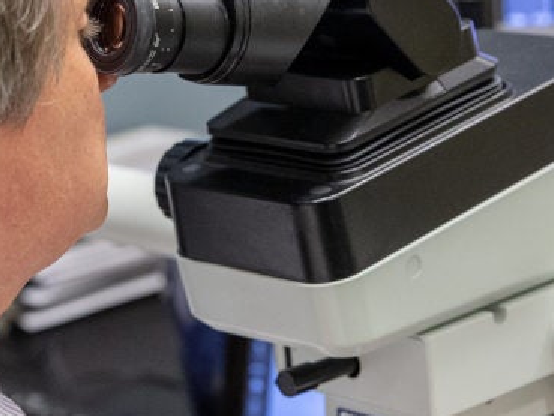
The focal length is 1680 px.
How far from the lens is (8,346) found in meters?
1.86

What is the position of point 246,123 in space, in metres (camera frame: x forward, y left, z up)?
(0.90, 0.02, 0.05)

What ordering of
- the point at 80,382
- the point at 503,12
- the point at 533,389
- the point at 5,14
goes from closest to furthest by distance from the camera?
the point at 5,14
the point at 533,389
the point at 503,12
the point at 80,382

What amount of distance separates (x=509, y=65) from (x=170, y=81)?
1427 millimetres

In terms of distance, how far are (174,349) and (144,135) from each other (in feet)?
1.50

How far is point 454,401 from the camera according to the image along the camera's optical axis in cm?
92

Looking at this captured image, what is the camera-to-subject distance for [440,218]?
0.89 meters

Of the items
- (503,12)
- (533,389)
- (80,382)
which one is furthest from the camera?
(80,382)

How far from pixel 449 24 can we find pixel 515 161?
0.08 m

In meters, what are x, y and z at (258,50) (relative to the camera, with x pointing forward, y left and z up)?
(0.85, 0.01, 0.08)

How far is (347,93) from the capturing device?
0.88m

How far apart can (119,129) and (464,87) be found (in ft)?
4.81

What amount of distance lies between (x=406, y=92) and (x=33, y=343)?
1046mm

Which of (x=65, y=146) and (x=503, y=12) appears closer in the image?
(x=65, y=146)

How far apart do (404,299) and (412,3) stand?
0.15 metres

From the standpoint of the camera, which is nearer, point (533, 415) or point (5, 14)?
point (5, 14)

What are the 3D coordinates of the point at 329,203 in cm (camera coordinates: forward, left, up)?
(84, -3, 0)

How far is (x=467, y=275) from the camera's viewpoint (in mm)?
909

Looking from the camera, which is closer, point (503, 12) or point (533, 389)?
point (533, 389)

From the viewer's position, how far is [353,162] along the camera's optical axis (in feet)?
2.81

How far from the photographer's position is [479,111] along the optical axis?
2.97 feet

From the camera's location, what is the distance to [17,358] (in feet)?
5.99

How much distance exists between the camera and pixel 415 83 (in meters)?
0.89
